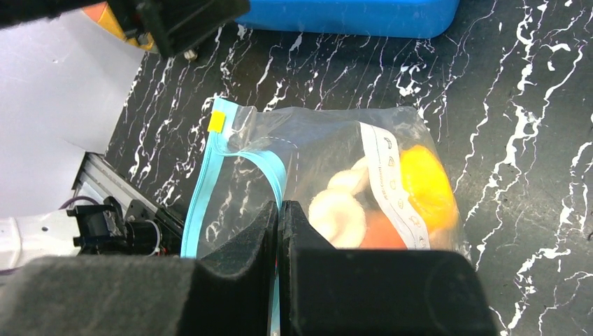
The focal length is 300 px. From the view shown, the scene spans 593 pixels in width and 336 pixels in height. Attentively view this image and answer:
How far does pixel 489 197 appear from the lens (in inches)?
12.41

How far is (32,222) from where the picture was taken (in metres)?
0.377

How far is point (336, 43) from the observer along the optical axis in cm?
43.2

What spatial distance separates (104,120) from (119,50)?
15.9cm

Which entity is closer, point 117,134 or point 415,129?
point 415,129

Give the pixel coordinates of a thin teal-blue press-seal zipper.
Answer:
(201, 199)

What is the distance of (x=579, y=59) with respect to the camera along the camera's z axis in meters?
0.297

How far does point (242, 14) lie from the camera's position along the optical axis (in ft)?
0.817

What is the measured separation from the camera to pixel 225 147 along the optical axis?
0.615ft

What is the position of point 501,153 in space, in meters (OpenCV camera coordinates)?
(0.216, -0.018, 0.316)

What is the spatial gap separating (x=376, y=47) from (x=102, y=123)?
0.620 meters

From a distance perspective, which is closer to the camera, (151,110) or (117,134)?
(151,110)

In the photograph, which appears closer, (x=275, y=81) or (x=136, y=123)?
(x=275, y=81)

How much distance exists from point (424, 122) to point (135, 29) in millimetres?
306

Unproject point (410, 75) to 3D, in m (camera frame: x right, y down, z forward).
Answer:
(0.141, -0.119, 0.375)

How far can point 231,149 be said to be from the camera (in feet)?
0.618

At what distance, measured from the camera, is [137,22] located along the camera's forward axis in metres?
0.213

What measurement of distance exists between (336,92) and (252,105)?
14.5 centimetres
